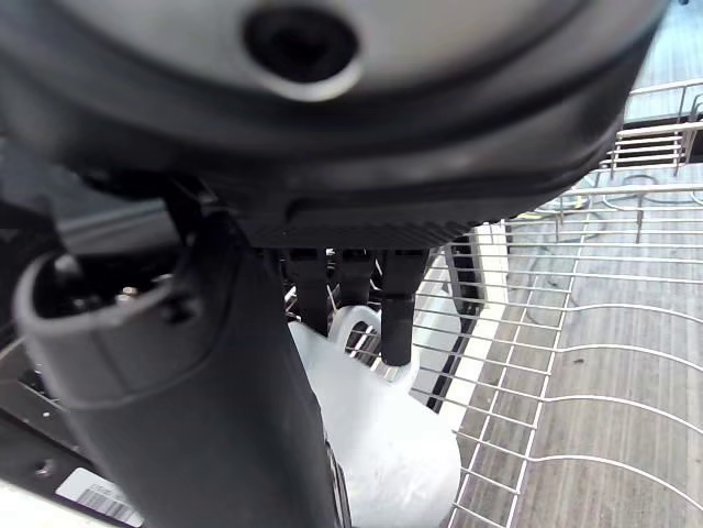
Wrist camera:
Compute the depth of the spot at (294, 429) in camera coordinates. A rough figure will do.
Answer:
7 centimeters
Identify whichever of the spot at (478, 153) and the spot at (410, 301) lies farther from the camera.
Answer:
the spot at (410, 301)
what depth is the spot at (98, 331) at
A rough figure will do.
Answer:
4 centimeters
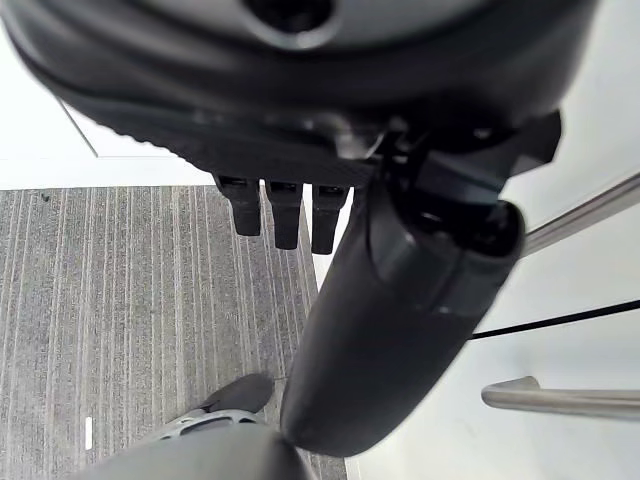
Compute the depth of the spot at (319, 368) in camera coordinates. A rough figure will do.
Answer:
8 centimeters
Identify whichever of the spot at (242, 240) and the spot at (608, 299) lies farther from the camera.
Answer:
the spot at (242, 240)
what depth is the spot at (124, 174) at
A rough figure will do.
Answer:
66 centimeters
